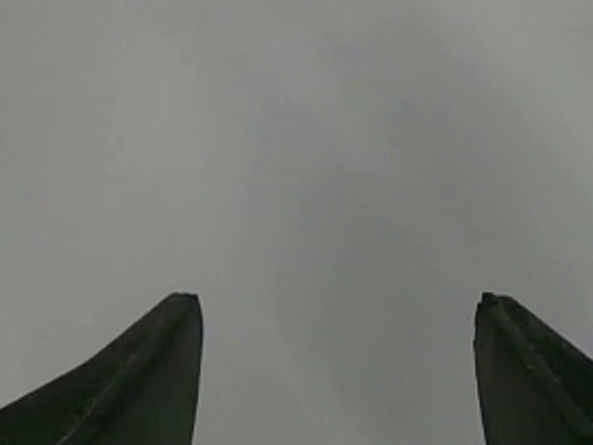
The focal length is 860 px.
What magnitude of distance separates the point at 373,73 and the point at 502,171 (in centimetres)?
7.4

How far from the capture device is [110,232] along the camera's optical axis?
421 mm

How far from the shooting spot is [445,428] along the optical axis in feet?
1.168

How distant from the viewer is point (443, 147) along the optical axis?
0.369 meters

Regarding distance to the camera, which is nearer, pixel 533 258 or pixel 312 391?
pixel 533 258

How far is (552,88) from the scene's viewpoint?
1.165 ft

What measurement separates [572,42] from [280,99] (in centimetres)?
13.3

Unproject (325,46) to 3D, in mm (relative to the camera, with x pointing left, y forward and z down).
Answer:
(-14, 393, -81)

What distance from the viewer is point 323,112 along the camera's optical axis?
0.390m

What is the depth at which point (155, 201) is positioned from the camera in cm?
41.4

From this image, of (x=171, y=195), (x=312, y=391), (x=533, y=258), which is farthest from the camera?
(x=171, y=195)

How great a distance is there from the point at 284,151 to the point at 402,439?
5.40 inches

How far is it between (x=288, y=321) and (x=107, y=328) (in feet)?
0.301

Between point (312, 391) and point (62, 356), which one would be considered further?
point (62, 356)

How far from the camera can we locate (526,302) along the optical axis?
13.79 inches

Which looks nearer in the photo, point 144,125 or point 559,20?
point 559,20

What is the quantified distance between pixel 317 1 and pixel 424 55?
0.193ft

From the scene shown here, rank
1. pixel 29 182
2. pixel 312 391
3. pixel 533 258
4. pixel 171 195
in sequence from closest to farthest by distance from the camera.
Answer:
1. pixel 533 258
2. pixel 312 391
3. pixel 171 195
4. pixel 29 182

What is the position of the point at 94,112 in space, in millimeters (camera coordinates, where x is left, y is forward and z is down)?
(100, 432, -55)

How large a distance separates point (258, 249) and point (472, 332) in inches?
4.07

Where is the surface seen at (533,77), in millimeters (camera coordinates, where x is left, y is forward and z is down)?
(-101, 358, -62)

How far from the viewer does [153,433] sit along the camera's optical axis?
116mm

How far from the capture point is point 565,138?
35.1 cm
